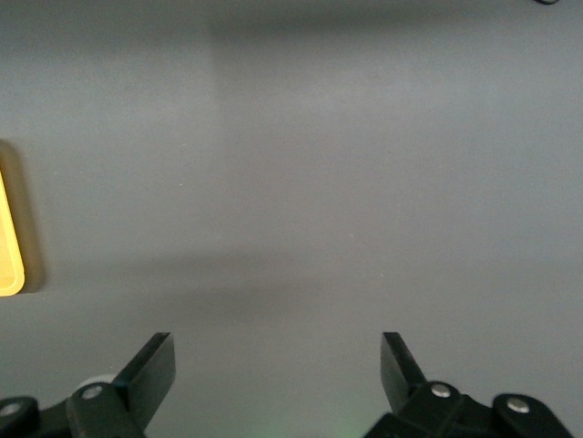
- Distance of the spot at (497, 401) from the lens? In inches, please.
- About 3.9 in.
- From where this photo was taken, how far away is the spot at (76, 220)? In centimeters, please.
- About 59.1 cm.
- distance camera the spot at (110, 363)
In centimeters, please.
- About 64.6 cm.
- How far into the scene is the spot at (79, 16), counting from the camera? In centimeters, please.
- About 52.6 cm.
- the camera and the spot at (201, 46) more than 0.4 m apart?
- Yep.
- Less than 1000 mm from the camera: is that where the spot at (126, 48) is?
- Yep.
